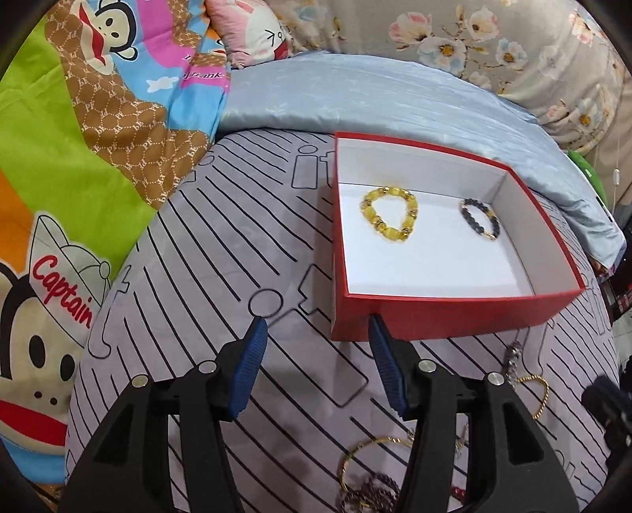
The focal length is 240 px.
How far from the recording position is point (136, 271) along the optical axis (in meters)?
0.181

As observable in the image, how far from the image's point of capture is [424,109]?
1.282 feet

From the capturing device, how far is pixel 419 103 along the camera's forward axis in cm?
42.1

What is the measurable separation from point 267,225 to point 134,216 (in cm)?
17.7

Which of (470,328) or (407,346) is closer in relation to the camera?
(407,346)

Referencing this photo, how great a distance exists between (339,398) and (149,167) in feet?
1.237

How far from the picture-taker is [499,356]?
0.486 ft

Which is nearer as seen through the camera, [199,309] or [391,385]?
[391,385]

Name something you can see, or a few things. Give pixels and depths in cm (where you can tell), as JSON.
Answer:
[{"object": "black bead bracelet", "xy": [480, 218]}, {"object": "gold bangle", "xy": [371, 446]}, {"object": "yellow bead bracelet", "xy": [389, 213]}, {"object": "red box", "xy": [435, 312], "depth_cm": 12.7}, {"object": "cartoon monkey blanket", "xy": [79, 158]}]

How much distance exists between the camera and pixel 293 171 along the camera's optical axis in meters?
0.278

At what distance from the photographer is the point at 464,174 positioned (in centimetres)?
24.7

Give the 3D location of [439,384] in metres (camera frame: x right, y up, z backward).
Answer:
(0.040, -0.041, -0.063)

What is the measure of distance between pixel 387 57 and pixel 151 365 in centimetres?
121.3

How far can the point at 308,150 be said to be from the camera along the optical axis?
31.1 cm

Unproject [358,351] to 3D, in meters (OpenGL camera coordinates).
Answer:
(0.029, -0.065, -0.156)

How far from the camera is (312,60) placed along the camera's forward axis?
683 millimetres

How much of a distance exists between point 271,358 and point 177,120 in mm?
382

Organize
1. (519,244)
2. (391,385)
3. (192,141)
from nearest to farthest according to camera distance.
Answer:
1. (391,385)
2. (519,244)
3. (192,141)
